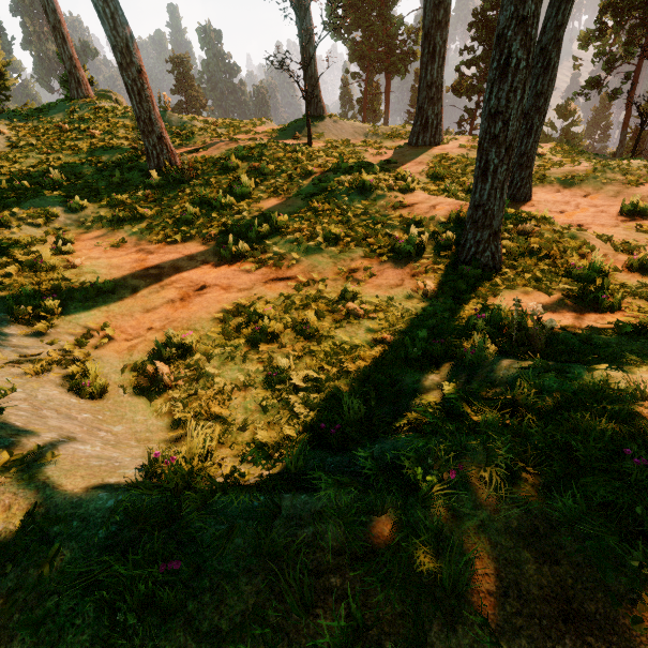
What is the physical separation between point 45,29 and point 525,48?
11918cm

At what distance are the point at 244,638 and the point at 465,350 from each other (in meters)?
3.40

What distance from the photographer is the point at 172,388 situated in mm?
4718

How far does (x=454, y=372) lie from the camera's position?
13.4 feet

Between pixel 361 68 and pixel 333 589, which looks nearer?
pixel 333 589

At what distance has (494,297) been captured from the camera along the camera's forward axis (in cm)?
594

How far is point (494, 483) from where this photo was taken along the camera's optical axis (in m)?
2.22

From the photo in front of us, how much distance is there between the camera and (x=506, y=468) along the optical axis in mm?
2376

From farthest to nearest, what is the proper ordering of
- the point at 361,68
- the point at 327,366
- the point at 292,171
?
the point at 361,68 > the point at 292,171 > the point at 327,366

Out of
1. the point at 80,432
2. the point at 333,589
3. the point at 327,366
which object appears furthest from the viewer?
the point at 327,366

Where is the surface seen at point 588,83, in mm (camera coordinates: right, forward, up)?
(22078, 28017, 20116)

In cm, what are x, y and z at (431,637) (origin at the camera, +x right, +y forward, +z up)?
(48, 155, -141)

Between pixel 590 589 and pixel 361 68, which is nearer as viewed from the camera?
pixel 590 589

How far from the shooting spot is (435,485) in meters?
2.12

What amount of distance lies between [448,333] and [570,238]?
4.72 meters

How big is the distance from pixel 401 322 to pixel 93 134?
52.7ft

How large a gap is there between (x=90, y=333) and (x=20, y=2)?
114062 millimetres

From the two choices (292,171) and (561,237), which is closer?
(561,237)

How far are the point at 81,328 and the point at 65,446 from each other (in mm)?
3605

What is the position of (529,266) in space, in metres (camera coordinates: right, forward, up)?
(4.03, 6.64, 1.14)

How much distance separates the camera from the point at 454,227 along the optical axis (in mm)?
7875

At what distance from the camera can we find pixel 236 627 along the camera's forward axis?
5.06 ft

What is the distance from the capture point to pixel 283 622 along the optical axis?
1.55 metres
